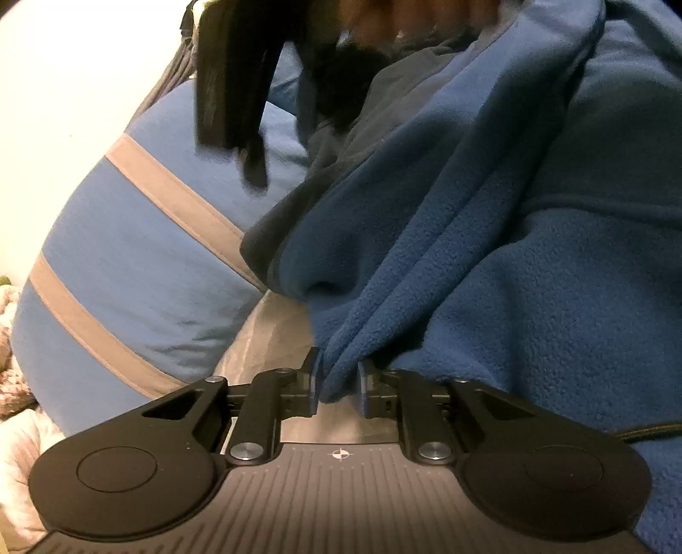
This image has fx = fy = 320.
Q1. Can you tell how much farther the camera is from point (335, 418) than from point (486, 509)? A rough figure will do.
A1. 15 cm.

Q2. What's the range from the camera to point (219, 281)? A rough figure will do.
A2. 36 cm.

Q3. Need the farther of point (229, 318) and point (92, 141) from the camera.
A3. Point (92, 141).

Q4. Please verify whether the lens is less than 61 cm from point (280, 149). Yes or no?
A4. Yes.

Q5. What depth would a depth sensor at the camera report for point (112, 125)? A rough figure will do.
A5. 53 cm.

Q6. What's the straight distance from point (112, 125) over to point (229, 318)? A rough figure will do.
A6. 60 cm.

